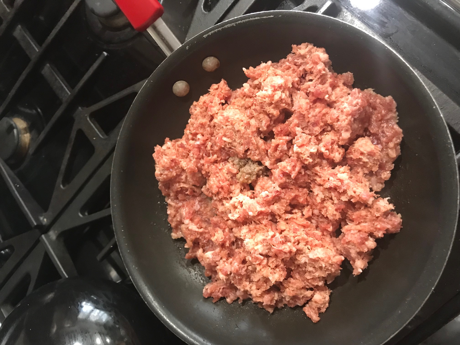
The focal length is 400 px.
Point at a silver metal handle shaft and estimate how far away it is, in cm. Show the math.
Location: (163, 37)
Edge pixels: (153, 23), (174, 50)
Apparent size = sqrt((174 - 153)^2 + (50 - 23)^2) = 34 px
Actual size: about 3.2 cm
Depth = focal length * actual size / apparent size = 400 * 3.2 / 34 = 37.6 cm
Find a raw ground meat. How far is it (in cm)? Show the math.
Location: (282, 181)
Edge pixels: (215, 301), (335, 73)
Apparent size = sqrt((335 - 215)^2 + (301 - 73)^2) = 258 px
Actual size: about 21.4 cm
Depth = focal length * actual size / apparent size = 400 * 21.4 / 258 = 33.2 cm
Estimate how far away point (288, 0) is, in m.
0.394
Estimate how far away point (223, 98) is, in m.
0.366
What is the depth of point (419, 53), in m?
0.352
